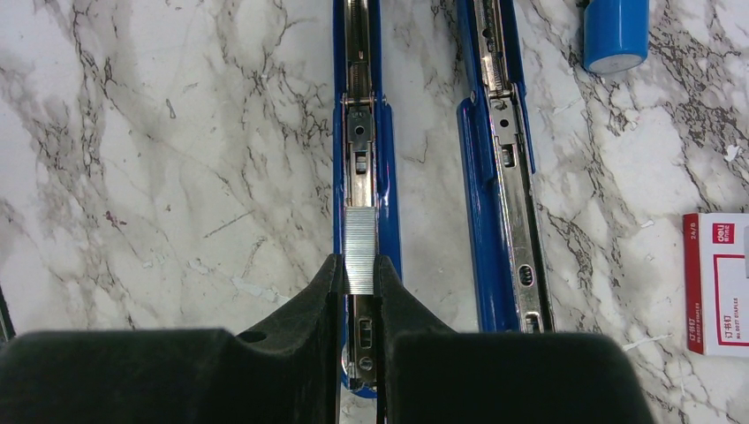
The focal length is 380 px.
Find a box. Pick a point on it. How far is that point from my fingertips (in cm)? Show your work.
Where the fingertips would meet: pixel (363, 263), depth ≈ 14.9 cm
Box: pixel (716, 231), depth ≈ 18.3 cm
Forward = object depth − fingertip depth = 18.3 − 14.9 = 3.4 cm
Right of the fingertips ≈ 17.0 cm
Down from the fingertips ≈ -1.0 cm
Straight-line distance = √(forward² + right² + down²) = √(3.4² + 17.0² + (-1.0)²) = 17.4 cm
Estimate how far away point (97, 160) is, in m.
0.220
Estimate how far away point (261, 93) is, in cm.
21.6
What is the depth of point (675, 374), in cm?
18.9
